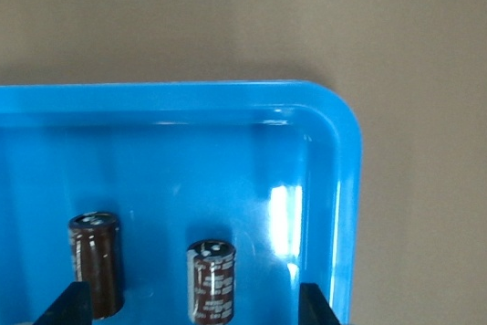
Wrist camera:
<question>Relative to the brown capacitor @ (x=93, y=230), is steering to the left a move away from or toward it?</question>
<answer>Toward</answer>
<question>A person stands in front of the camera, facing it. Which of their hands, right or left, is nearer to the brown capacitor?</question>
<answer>Right</answer>
